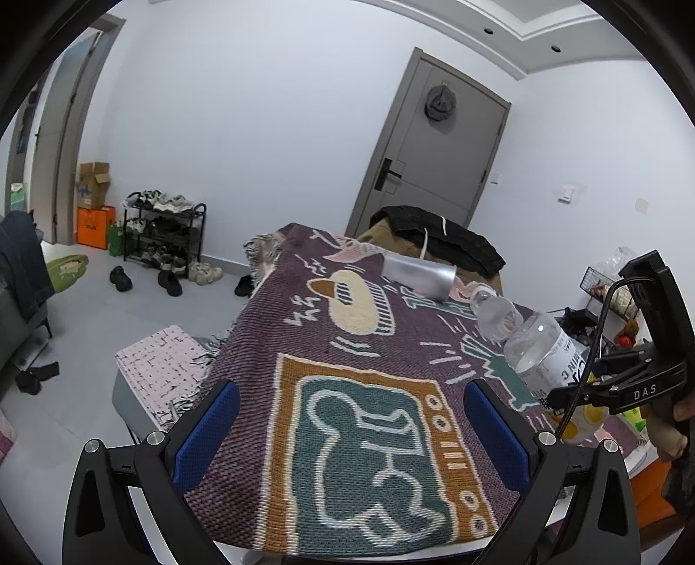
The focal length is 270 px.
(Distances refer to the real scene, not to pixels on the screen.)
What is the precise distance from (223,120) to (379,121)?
1.080 metres

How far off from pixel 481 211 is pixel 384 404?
6.476 feet

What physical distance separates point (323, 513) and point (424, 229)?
883 mm

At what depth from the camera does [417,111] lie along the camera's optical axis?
58.09 inches

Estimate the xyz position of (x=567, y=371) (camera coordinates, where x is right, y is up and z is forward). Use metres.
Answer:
(0.188, -0.060, 0.168)

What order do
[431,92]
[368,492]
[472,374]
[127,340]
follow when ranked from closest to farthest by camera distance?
[368,492] → [472,374] → [127,340] → [431,92]

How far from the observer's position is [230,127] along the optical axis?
1.405 m

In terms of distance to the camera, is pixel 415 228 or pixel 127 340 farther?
pixel 127 340

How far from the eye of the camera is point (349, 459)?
17.6 centimetres

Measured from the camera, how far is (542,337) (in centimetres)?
18.5

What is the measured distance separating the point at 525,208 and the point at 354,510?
174.3 cm

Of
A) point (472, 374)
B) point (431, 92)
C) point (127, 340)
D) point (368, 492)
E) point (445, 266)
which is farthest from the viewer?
point (431, 92)

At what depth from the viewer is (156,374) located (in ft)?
1.592

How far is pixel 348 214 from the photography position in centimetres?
181.1

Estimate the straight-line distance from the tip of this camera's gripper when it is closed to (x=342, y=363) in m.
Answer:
0.151

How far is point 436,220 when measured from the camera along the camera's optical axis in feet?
2.966

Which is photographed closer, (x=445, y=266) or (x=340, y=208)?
(x=445, y=266)

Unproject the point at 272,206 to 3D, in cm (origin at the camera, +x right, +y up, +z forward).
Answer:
(-53.6, 65.9, 171.9)

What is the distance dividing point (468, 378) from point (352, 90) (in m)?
1.857

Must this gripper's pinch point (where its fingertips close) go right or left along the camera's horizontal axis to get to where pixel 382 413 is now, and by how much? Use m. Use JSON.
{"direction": "right", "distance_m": 0.030}

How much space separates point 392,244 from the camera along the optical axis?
844mm

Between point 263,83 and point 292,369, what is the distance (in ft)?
6.315

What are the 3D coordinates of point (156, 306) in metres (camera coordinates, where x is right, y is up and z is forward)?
(-1.133, -0.028, 1.268)

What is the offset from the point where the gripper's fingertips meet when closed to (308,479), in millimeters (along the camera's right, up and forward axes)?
(-28, -86, 21)

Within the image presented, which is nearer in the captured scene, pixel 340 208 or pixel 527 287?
pixel 527 287

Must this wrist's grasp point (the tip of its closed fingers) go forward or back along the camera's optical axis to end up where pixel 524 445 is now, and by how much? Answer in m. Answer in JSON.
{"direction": "back", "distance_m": 0.068}

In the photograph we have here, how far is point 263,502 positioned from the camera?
0.399ft
